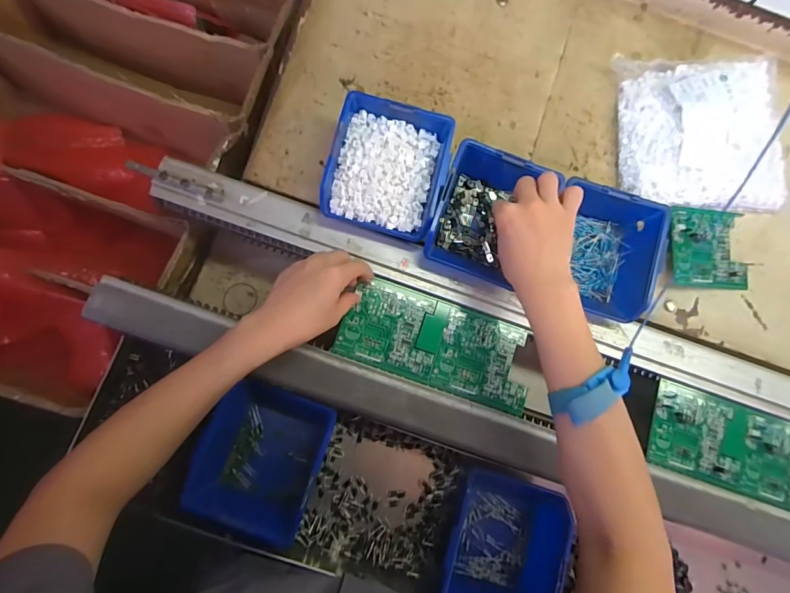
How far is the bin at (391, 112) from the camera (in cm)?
46.2
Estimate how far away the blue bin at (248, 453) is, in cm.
44.9
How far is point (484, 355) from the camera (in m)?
0.473
